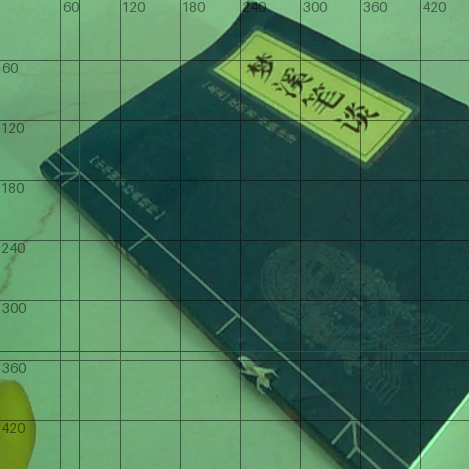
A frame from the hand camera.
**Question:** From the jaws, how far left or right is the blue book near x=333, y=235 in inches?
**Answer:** Right 0.5 in.

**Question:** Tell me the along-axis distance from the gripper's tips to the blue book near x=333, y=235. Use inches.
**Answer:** 3.9 in.

